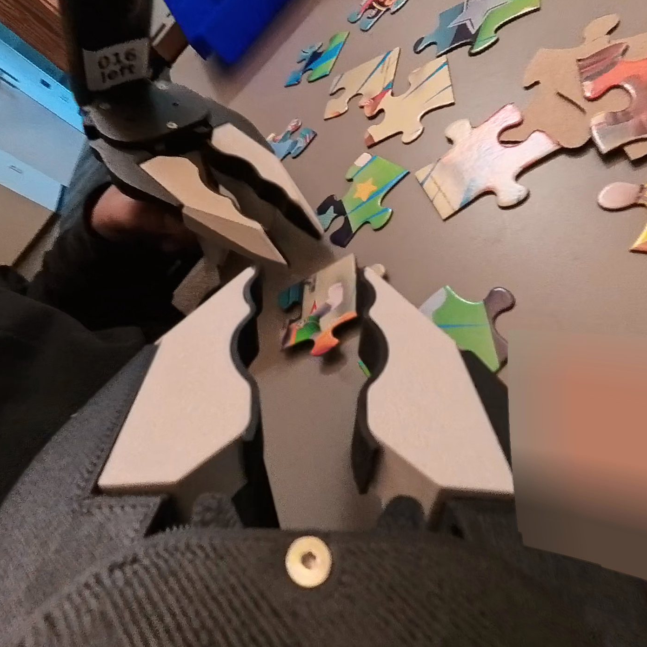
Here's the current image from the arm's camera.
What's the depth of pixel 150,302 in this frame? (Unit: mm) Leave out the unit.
371

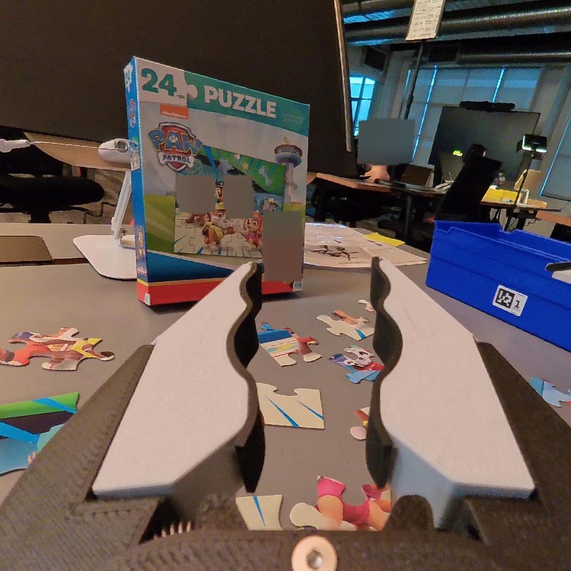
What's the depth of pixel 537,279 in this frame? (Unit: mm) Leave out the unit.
446

